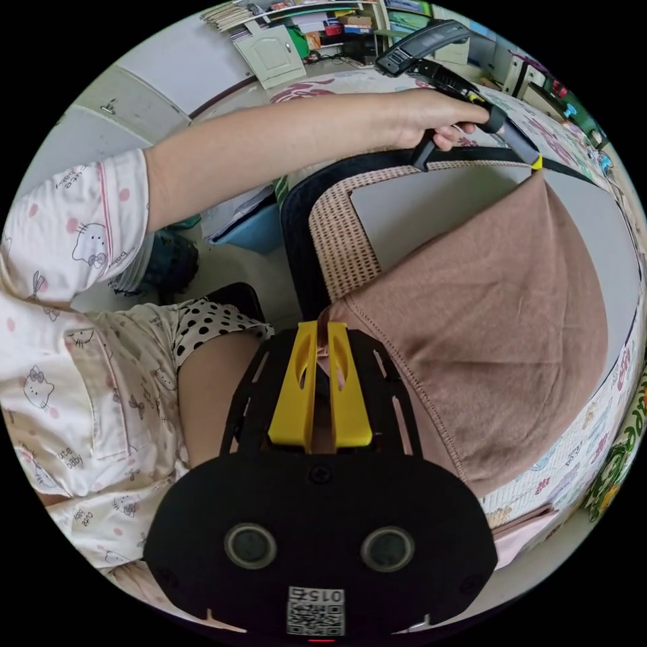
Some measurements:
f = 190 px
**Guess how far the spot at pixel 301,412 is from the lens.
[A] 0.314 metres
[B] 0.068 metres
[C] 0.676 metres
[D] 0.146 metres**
B

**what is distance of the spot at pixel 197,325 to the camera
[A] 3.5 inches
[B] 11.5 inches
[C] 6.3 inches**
B

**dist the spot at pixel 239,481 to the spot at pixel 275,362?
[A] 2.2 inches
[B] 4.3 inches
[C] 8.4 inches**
A

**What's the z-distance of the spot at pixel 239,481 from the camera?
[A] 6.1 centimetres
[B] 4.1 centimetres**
B

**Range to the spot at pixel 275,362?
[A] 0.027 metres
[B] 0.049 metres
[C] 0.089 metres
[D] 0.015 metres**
C

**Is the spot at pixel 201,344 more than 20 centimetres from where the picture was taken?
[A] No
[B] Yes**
B

